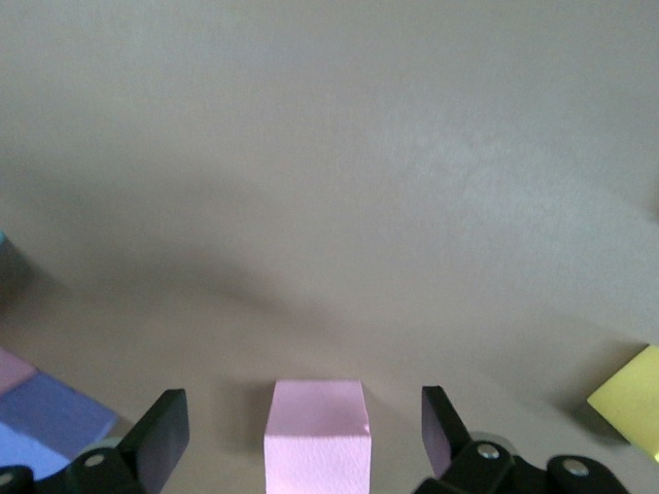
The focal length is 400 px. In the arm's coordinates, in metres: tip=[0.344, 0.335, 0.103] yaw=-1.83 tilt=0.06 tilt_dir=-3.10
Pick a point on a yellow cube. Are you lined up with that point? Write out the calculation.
Yellow cube: at (625, 400)
Where the gripper would land: (311, 308)
Error right in the picture ≈ 0.211 m
Error up in the picture ≈ -0.063 m
Picture right, in the arm's axes = (cos(yaw), sin(yaw)) = (cos(-1.83), sin(-1.83)) = (-0.256, -0.967)
Picture up, in the arm's axes = (-sin(yaw), cos(yaw)) = (0.967, -0.256)
Move = error right · picture right + error up · picture up = 0.211 · (-0.256, -0.967) + (-0.063) · (0.967, -0.256) = (-0.115, -0.188) m
New position = tip + move = (0.344, 0.335) + (-0.115, -0.188) = (0.229, 0.147) m
Distance to move = √((-0.115)² + (-0.188)²) = 0.220 m
Lined up (within 0.02 m)? 0.220 ≥ 0.02, so no
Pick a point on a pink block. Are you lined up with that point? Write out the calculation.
Pink block: at (316, 443)
Where the gripper would land: (311, 308)
Error right in the picture ≈ 0.003 m
Error up in the picture ≈ -0.057 m
Picture right, in the arm's axes = (cos(yaw), sin(yaw)) = (cos(-1.83), sin(-1.83)) = (-0.256, -0.967)
Picture up, in the arm's axes = (-sin(yaw), cos(yaw)) = (0.967, -0.256)
Move = error right · picture right + error up · picture up = 0.003 · (-0.256, -0.967) + (-0.057) · (0.967, -0.256) = (-0.056, 0.012) m
New position = tip + move = (0.344, 0.335) + (-0.056, 0.012) = (0.288, 0.347) m
Distance to move = √((-0.056)² + 0.012²) = 0.057 m
Lined up (within 0.02 m)? 0.057 ≥ 0.02, so no
